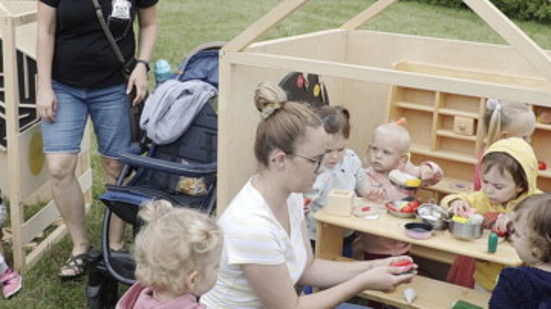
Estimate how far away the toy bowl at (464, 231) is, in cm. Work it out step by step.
Edge pixels: (449, 230), (482, 231)
Actual span ~ 13.8 cm
Span in pixels = sqrt((482 - 449)**2 + (231 - 230)**2) = 33 px
Focal length ~ 800 px
Depth = focal length * actual span / span in pixels = 800 * 13.8 / 33 = 334.5 cm
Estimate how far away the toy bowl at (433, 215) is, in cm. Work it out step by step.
Edge pixels: (417, 207), (447, 226)
Actual span ~ 15.6 cm
Span in pixels = sqrt((447 - 417)**2 + (226 - 207)**2) = 36 px
Depth = focal length * actual span / span in pixels = 800 * 15.6 / 36 = 346.7 cm
